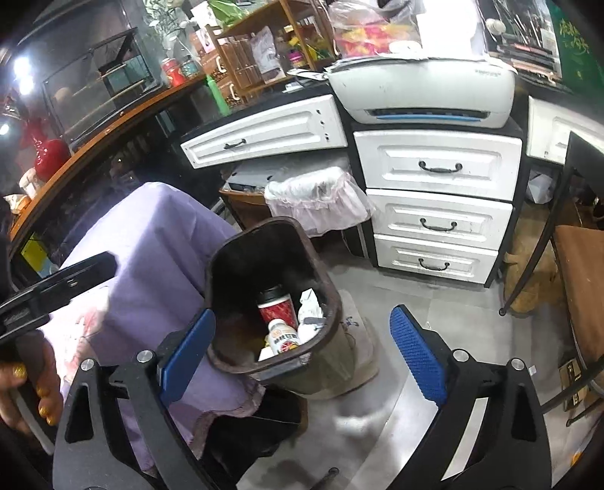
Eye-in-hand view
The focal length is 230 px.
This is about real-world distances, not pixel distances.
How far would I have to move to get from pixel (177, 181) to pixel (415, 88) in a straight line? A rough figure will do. 1.74m.
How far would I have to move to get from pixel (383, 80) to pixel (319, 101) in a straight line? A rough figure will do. 0.18m.
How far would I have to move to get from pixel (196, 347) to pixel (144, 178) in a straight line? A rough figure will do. 1.98m.
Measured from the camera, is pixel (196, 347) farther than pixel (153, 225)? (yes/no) No.
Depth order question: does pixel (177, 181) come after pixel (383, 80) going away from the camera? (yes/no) Yes.
